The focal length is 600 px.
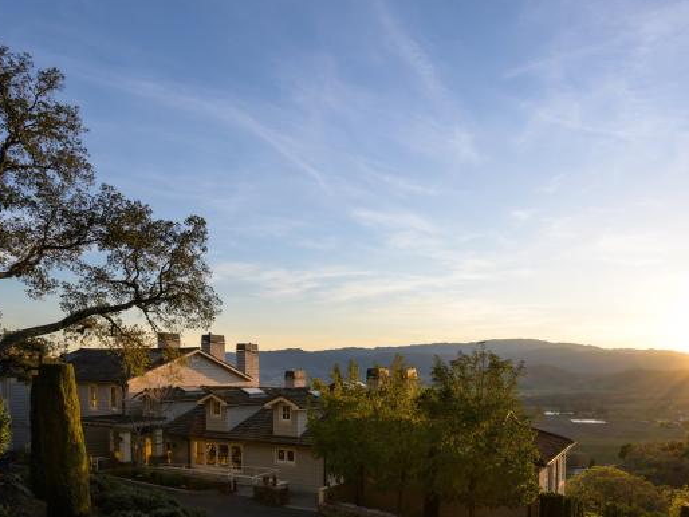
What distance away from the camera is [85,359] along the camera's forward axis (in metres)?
47.4

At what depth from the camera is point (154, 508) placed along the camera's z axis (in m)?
19.8

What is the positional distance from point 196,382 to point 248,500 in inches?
718

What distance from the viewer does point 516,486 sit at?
24697 mm

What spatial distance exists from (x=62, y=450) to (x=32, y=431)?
207 inches

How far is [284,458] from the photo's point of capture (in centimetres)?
3456

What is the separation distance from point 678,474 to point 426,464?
57398 millimetres

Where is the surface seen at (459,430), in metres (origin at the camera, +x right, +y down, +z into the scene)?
(5.02, 7.55, 26.02)

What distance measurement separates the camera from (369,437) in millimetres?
27606

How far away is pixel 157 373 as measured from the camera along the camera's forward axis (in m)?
44.7

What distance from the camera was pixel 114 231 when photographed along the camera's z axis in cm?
2096

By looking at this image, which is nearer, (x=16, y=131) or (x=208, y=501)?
(x=16, y=131)

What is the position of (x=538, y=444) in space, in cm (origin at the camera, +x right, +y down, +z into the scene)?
(1011, 970, 3104)

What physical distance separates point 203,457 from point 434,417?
60.1ft

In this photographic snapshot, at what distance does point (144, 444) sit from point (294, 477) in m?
11.9

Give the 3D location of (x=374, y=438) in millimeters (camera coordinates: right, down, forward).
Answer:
(1386, 8291, 27265)

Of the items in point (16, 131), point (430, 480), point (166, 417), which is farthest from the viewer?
point (166, 417)

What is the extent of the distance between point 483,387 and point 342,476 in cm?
828

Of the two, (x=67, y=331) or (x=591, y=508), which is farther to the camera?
(x=591, y=508)

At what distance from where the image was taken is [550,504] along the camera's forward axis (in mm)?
25900

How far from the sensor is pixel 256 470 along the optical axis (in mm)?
35217

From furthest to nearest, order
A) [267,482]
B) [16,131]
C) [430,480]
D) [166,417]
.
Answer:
[166,417], [267,482], [430,480], [16,131]

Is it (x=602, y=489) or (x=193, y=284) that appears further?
(x=602, y=489)
